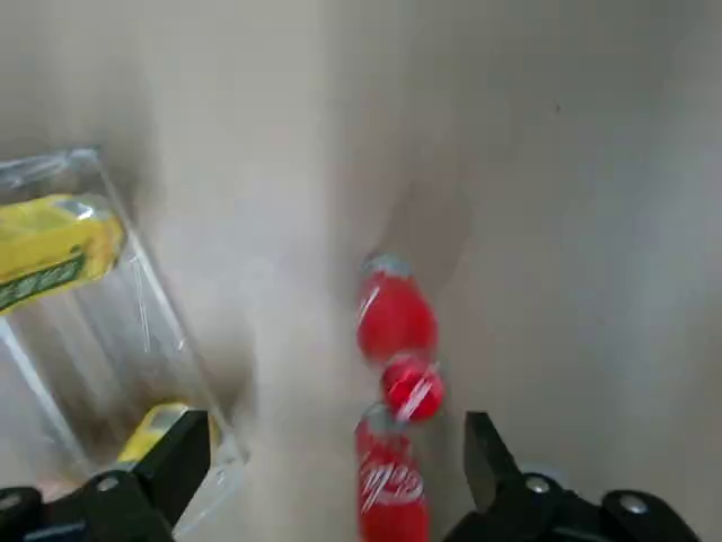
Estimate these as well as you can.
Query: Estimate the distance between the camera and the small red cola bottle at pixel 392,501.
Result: 30.1 centimeters.
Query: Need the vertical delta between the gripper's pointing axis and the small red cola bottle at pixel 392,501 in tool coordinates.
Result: Down 12.2 centimeters.
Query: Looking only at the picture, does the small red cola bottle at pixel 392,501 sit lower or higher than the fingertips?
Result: Lower.
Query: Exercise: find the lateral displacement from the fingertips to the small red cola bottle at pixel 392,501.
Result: Right 2.6 centimeters.
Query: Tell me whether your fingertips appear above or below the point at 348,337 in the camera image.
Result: Below.
